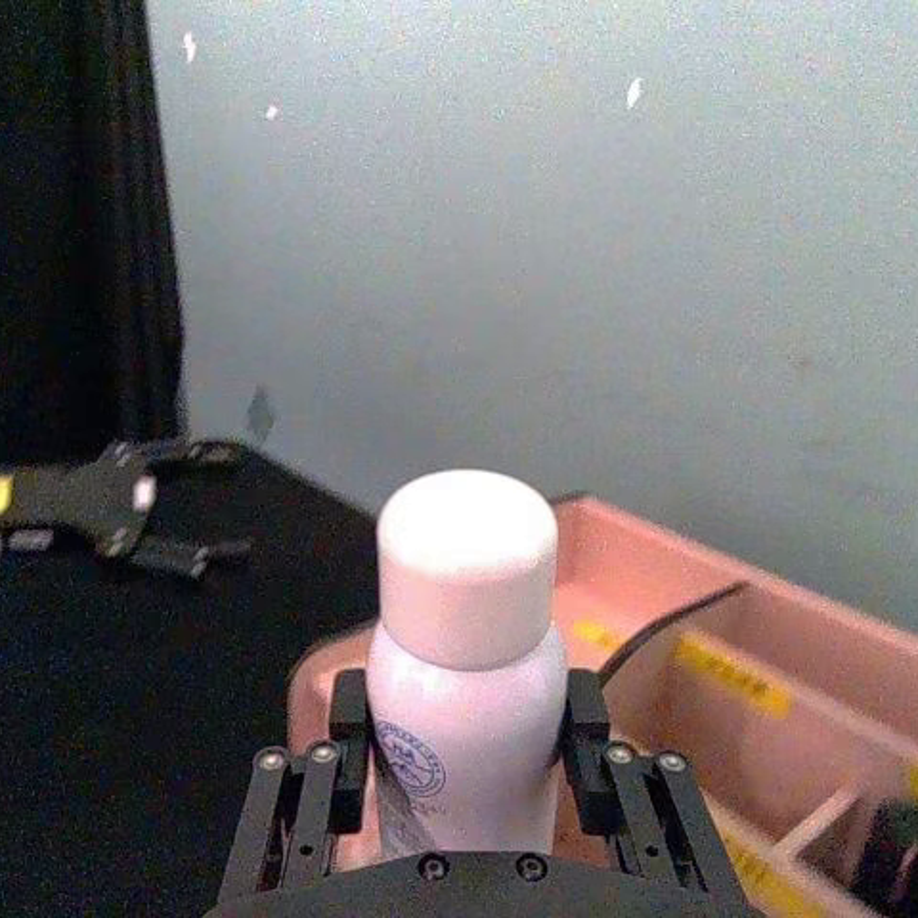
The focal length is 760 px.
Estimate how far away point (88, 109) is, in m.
0.916
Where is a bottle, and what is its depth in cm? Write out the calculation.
Location: (467, 664)
Edges: (368, 667), (565, 658)
Span in pixels = √((565 - 368)² + (667 - 658)²) = 197 px
Real span ≈ 3.7 cm
Depth = focal length × real span / span in pixels = 760 × 3.7 / 197 = 14.3 cm
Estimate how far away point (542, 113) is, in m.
0.496
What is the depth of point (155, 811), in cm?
37.6
